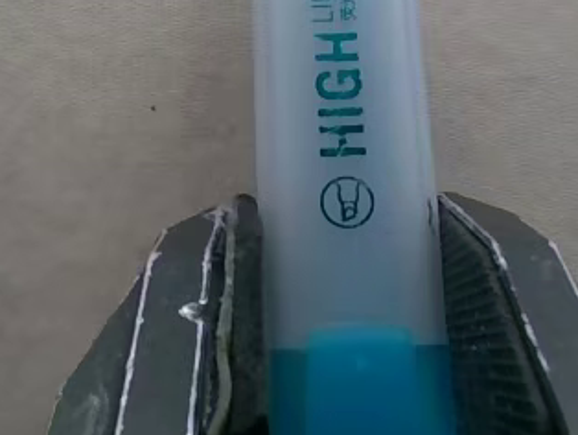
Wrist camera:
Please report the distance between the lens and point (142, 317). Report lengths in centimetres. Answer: Roughly 7.0 cm.
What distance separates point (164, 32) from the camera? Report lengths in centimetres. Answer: Roughly 12.0 cm.
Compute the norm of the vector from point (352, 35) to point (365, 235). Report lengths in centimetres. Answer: Roughly 2.9 cm.
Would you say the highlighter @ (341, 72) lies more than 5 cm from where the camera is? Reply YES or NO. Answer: YES.
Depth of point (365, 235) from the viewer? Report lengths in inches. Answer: Roughly 3.6 in.
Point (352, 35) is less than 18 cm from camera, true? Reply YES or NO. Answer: YES.
